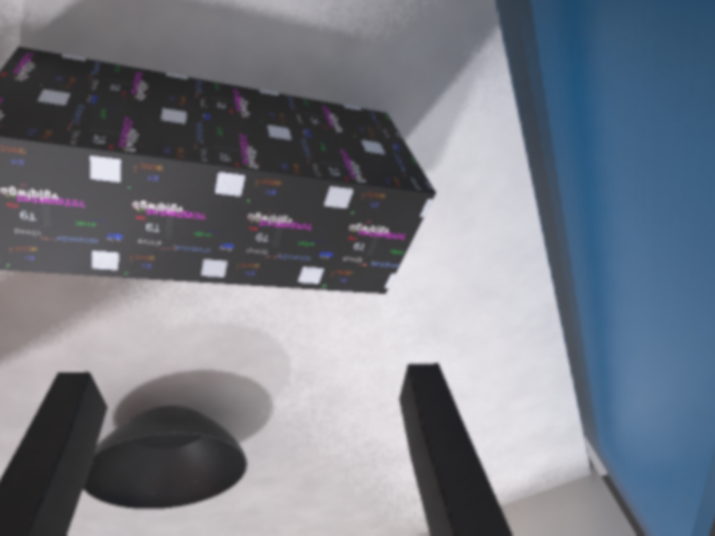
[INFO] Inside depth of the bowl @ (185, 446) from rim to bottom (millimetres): 49
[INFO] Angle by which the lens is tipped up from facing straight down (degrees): 46
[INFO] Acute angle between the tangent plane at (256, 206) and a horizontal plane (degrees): 0
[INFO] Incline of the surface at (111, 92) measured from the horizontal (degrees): 90
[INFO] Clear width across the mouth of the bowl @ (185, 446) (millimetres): 157
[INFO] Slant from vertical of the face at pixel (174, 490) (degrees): 32
